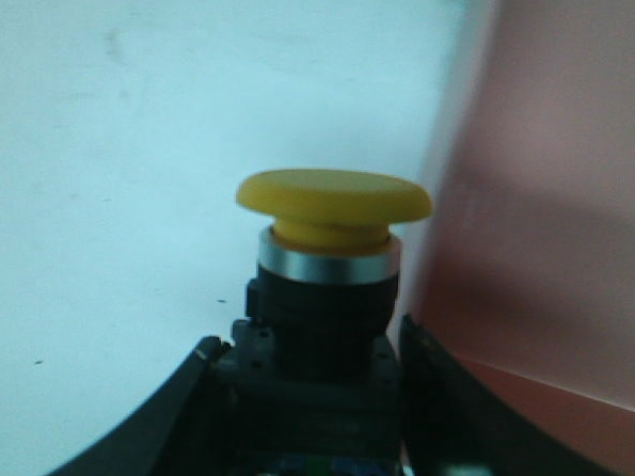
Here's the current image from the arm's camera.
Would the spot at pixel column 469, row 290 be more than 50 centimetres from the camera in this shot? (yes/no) no
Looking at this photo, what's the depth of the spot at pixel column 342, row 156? 25.8 centimetres
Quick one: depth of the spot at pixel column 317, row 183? 9.8 centimetres
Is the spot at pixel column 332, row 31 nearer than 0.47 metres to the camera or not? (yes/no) yes
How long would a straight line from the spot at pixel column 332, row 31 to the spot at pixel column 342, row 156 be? 5.9 centimetres
